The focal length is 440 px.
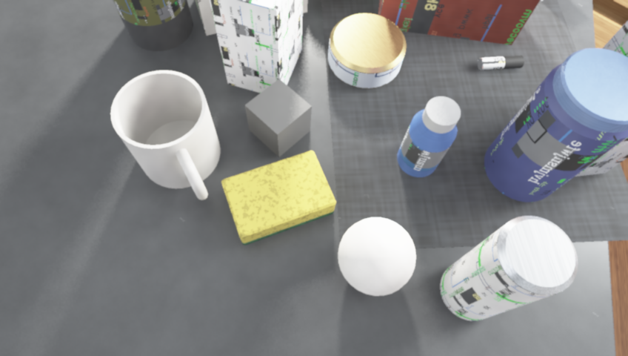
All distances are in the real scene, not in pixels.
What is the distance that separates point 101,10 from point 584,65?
517 millimetres

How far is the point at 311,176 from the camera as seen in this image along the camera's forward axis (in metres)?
0.421

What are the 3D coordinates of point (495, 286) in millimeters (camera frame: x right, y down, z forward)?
(125, 75, 304)

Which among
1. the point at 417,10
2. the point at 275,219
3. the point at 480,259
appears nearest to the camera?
the point at 480,259

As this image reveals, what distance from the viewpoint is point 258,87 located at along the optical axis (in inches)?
19.06

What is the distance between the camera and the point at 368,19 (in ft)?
1.633

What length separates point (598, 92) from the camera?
32.5 centimetres

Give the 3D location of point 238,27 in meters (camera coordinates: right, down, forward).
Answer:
(-0.070, -0.139, 0.407)

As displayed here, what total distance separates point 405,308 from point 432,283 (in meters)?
0.036

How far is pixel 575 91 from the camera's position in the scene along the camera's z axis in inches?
12.77

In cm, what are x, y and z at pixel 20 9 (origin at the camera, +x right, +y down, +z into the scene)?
(-35.2, -20.2, 53.0)

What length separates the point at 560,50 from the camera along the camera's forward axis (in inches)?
21.10

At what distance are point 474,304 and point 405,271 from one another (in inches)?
2.30

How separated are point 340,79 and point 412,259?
9.15 inches

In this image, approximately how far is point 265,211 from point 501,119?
0.284m

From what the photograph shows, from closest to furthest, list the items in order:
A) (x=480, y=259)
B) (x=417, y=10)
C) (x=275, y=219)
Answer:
(x=480, y=259) → (x=275, y=219) → (x=417, y=10)

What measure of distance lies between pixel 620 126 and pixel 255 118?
0.987 feet

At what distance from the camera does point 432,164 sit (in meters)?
0.430

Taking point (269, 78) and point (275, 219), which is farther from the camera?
point (269, 78)

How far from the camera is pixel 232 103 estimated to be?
485 mm

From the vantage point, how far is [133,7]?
45.3 centimetres

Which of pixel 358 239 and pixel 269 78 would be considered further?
pixel 269 78

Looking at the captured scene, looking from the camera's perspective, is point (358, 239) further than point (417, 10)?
No
